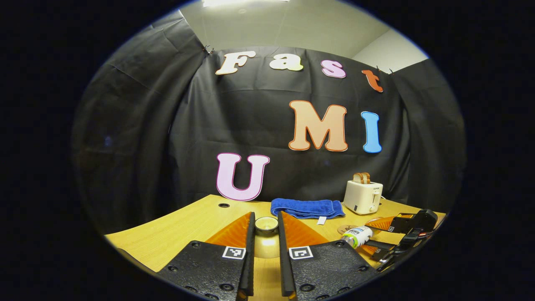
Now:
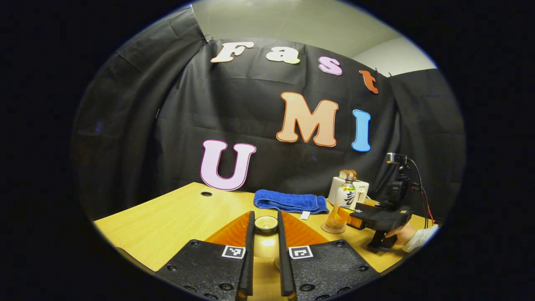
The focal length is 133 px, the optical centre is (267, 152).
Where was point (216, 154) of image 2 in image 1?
[230, 166]
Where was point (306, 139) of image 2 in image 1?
[318, 146]
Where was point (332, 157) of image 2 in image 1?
[345, 161]
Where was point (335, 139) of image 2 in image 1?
[346, 143]
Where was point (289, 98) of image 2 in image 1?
[297, 106]
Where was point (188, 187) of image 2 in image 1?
[205, 200]
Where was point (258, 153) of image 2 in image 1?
[272, 163]
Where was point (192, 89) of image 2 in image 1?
[201, 103]
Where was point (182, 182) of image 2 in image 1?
[199, 194]
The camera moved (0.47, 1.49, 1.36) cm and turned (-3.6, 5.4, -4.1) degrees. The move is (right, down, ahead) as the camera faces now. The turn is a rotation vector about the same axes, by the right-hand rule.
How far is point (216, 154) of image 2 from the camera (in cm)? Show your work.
In image 1: (230, 166)
Lens distortion: small
With the camera's turn undone = (230, 166) rotated by (3.6, -5.4, 4.1) degrees = (216, 155)
Shift in y = 155 - 154 = 1 px, too small to triangulate
Estimated depth ≈ 67.5 cm
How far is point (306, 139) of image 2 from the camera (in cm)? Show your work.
In image 1: (318, 146)
Lens distortion: small
With the camera's turn undone = (318, 146) rotated by (3.6, -5.4, 4.1) degrees = (305, 141)
Shift in y = 141 - 139 = 2 px, too small to triangulate
Estimated depth ≈ 67.0 cm
